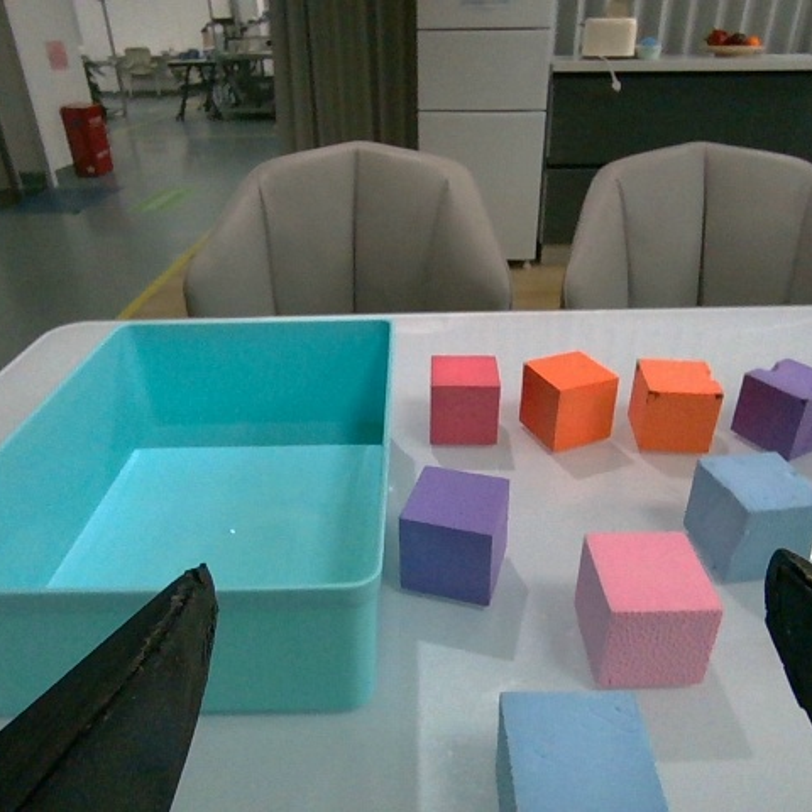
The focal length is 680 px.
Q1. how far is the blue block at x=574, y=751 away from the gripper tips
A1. 218 millimeters

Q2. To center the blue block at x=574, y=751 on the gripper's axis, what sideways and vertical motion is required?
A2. right by 59 millimeters / down by 188 millimeters

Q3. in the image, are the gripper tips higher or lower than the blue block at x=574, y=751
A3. higher

